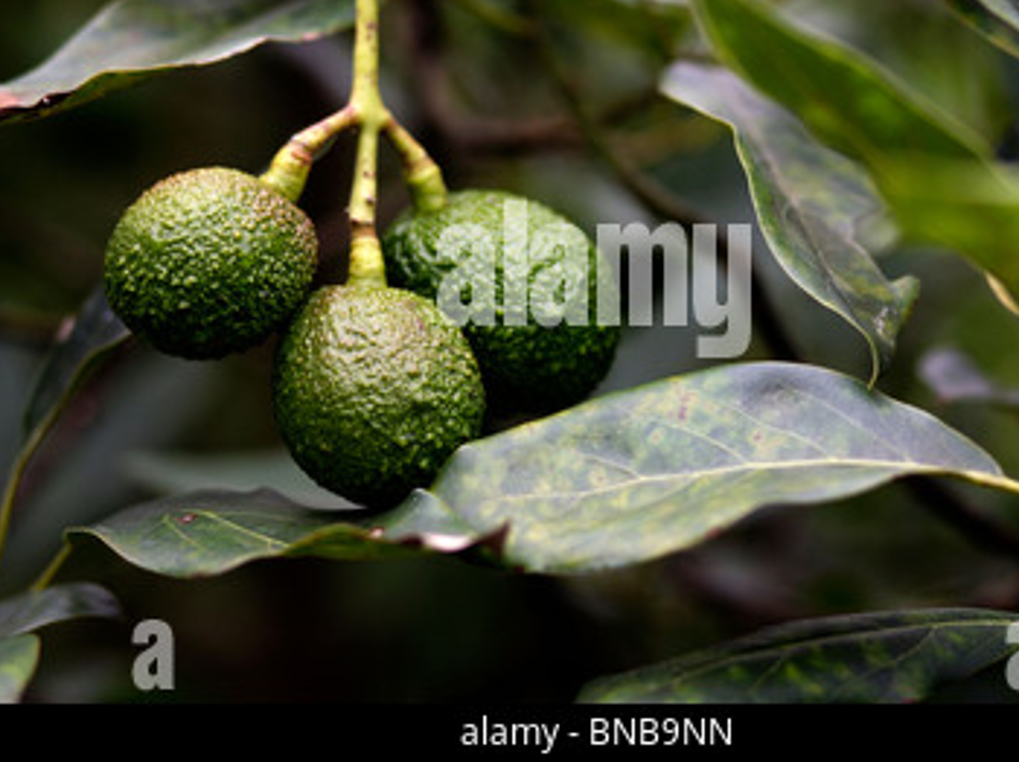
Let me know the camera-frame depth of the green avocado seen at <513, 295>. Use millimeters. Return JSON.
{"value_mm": 521}
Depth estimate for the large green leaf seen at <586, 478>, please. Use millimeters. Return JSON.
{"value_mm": 475}
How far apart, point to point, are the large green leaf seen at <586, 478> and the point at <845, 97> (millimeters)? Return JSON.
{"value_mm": 122}
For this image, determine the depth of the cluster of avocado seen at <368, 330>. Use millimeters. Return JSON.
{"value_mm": 488}
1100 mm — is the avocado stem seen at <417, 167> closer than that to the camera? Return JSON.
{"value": true}
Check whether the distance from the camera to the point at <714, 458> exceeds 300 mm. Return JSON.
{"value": true}
